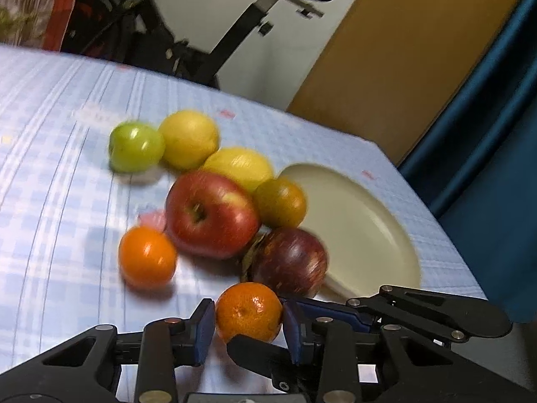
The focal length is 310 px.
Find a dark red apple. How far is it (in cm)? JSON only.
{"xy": [289, 262], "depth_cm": 20.3}
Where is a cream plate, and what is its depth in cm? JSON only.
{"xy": [361, 222], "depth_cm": 37.5}
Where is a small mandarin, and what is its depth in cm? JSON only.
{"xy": [249, 312], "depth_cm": 15.2}
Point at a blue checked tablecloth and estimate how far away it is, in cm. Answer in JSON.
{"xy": [23, 201], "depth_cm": 19.0}
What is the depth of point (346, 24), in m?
0.556
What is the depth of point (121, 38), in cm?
94.6
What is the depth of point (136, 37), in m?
0.968
